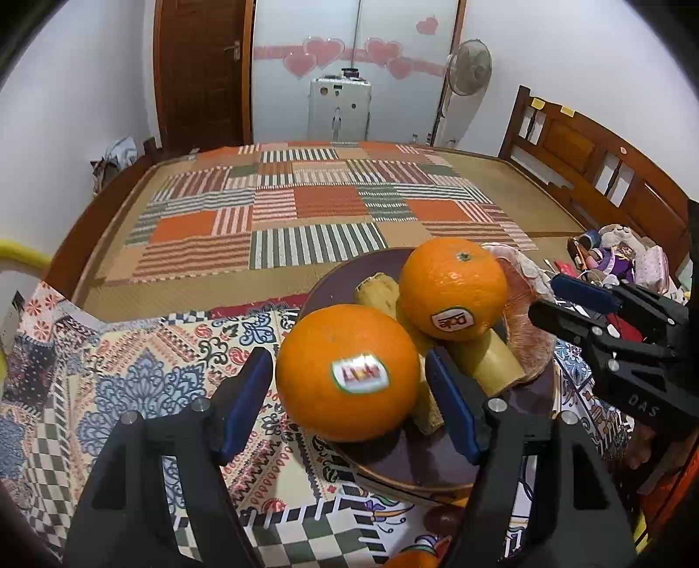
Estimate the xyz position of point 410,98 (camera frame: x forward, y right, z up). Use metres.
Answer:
(1.690, 0.459, 1.414)

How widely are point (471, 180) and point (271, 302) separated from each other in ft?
3.05

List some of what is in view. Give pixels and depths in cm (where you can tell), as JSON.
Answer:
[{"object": "plate", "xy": [420, 459], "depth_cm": 12.4}, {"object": "bananas", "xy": [494, 358], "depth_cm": 14.4}, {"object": "orange fruit", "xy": [411, 559]}]

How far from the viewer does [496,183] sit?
1.00 meters

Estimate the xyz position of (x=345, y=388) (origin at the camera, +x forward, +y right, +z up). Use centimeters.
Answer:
(9.2, -0.2, -3.8)

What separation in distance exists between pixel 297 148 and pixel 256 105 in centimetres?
96.9

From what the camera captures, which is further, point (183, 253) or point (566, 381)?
point (183, 253)

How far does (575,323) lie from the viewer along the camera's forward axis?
11.3cm

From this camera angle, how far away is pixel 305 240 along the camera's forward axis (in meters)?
0.57

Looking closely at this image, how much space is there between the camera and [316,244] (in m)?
0.56

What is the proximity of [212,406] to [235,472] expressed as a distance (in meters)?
0.09

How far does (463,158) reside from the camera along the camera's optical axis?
1184 millimetres

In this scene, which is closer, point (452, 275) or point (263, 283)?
point (452, 275)

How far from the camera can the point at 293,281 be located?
0.49 m

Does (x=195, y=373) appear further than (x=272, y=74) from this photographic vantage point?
No

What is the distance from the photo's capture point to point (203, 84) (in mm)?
1614

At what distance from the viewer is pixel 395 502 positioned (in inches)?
4.55

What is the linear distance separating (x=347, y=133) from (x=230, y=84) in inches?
52.31
